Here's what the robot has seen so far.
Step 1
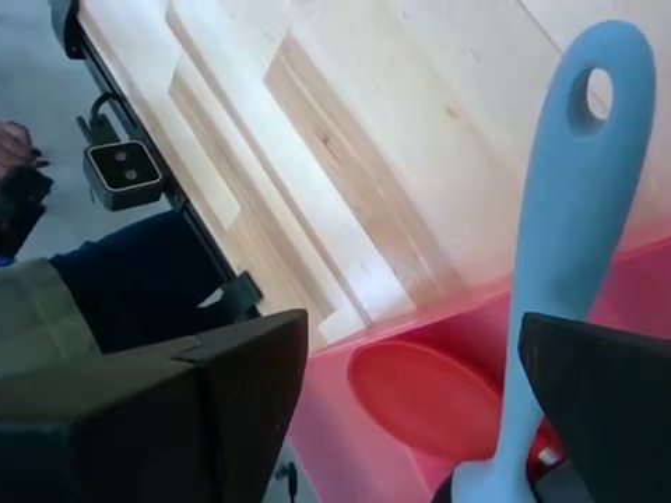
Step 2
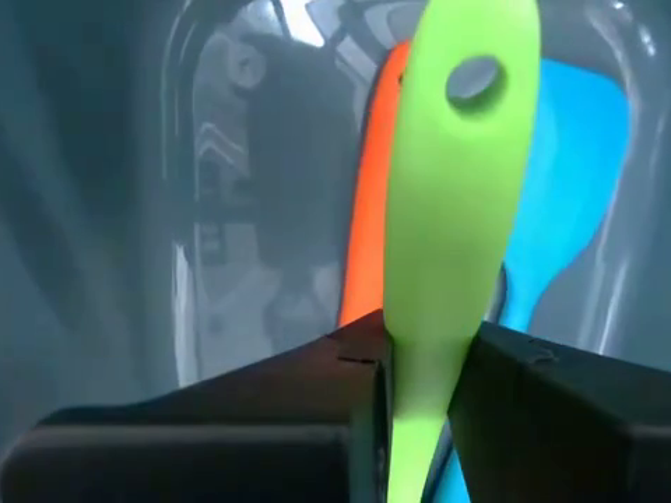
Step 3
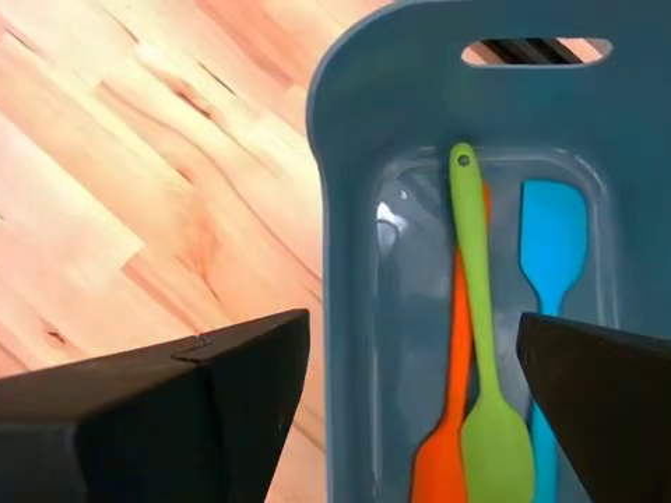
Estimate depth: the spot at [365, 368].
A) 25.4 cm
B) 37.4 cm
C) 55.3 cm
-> A
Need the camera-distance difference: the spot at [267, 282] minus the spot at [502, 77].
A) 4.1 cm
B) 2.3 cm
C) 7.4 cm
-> C
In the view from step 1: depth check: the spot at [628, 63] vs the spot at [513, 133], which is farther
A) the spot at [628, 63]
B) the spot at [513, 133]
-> B
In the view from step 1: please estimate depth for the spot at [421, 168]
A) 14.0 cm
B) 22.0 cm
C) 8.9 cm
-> B
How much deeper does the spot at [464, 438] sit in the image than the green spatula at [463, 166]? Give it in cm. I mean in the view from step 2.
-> 2.6 cm
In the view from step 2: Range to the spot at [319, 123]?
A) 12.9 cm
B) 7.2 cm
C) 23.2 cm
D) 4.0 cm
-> A
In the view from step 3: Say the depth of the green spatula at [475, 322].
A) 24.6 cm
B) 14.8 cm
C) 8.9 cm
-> A
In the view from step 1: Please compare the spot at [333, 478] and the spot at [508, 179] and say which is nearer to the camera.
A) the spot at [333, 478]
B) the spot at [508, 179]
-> B
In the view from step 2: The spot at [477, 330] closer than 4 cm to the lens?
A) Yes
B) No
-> B
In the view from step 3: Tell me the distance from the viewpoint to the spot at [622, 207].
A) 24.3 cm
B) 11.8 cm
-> A
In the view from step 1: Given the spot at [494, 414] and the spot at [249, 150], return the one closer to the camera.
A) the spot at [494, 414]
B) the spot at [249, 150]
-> A
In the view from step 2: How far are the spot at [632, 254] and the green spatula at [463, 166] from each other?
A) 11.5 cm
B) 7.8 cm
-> A
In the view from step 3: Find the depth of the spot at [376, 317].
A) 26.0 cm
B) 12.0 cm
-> A
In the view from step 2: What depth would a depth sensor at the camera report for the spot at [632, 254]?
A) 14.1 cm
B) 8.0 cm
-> A
